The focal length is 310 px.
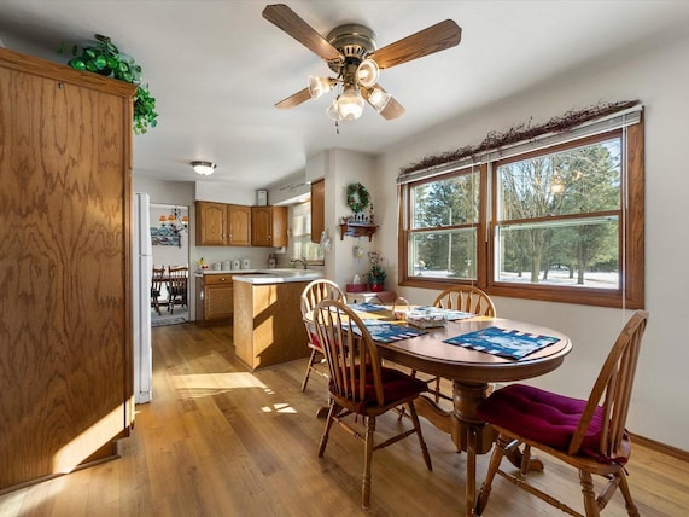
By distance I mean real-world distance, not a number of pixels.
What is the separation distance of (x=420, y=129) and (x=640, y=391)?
2653 mm

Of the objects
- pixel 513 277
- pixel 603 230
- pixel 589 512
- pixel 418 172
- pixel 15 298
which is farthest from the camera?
pixel 418 172

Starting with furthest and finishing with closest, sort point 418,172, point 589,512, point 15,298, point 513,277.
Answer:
point 418,172 → point 513,277 → point 15,298 → point 589,512

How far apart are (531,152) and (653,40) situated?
83cm

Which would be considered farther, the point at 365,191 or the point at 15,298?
the point at 365,191

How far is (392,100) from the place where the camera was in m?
1.89

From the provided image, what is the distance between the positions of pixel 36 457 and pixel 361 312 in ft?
6.30

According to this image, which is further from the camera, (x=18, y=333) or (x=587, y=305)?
(x=587, y=305)

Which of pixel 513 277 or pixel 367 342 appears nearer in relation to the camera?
pixel 367 342

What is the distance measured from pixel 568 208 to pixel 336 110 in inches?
73.5

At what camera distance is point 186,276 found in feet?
17.5

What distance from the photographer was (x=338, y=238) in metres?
3.62

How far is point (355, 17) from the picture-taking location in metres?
1.63

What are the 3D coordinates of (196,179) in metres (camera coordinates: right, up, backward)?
(-2.50, 1.32, -5.06)

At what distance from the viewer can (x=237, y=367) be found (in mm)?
3155

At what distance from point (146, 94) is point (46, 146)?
2.32ft

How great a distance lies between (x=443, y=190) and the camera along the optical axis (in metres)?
3.29

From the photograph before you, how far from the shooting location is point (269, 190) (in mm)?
5762

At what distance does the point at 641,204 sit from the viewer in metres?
2.00

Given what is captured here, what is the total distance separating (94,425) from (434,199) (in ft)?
10.8

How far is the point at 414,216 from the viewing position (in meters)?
3.58

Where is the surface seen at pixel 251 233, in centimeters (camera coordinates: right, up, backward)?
(-174, 46, -566)

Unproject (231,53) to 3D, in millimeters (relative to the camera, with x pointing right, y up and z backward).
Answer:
(-712, 1275, -1894)
